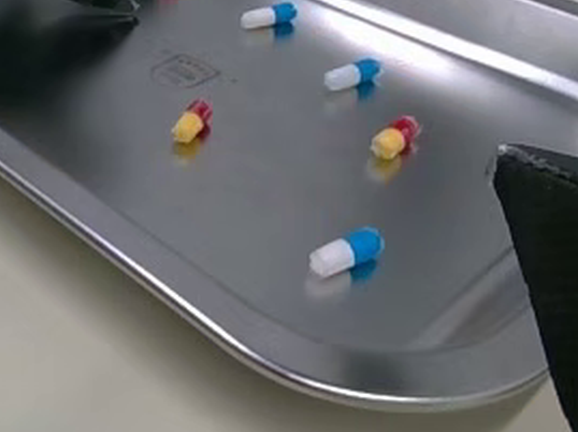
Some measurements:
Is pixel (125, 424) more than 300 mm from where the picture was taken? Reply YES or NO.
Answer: NO
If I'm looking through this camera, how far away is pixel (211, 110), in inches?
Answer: 11
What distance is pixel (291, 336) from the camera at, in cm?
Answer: 18
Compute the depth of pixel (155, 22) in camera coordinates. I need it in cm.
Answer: 33
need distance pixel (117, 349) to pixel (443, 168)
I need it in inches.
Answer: 5
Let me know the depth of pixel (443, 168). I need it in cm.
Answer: 27
